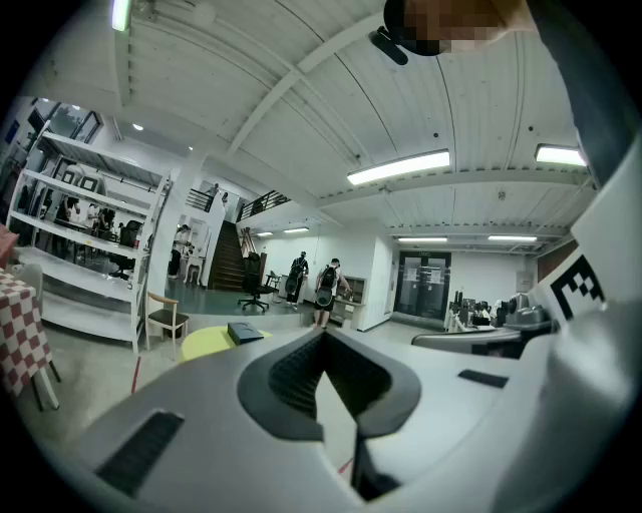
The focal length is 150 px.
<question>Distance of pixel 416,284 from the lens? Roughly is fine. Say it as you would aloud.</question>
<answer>Four hundred sixty-eight centimetres</answer>
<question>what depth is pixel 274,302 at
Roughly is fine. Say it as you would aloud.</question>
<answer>Three hundred fifty-three centimetres</answer>
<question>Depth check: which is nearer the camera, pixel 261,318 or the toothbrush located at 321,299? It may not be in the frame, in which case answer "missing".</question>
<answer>missing</answer>
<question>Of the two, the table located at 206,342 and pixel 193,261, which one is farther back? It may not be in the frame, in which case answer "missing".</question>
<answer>Pixel 193,261</answer>
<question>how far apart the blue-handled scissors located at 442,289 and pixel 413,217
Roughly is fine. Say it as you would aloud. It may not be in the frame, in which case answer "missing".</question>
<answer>missing</answer>
